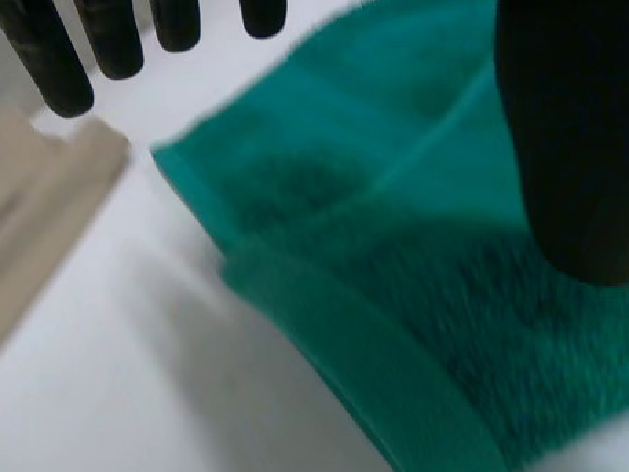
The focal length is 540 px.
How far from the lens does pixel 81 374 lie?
0.681 feet

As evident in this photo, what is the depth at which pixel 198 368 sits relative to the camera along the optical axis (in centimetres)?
18.5

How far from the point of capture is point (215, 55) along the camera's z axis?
411 millimetres

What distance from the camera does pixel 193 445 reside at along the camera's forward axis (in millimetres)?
163

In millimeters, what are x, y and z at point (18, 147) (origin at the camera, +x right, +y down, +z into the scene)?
(-191, -57, 332)

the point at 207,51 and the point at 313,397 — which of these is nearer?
the point at 313,397

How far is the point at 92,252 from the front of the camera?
10.69 inches

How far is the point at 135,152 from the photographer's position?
34.2cm

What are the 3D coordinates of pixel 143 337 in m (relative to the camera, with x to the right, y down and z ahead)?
(-0.067, 0.040, 0.207)

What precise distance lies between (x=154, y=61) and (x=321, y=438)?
0.430 m

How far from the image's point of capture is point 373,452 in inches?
5.48

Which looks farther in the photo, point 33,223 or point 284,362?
point 33,223

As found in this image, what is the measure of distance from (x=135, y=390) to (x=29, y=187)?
0.166 m

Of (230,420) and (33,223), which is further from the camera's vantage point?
(33,223)

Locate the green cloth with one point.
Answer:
(449,297)

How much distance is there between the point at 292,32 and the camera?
1.221ft

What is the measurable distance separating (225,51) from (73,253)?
20.8 cm

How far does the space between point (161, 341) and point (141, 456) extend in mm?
45
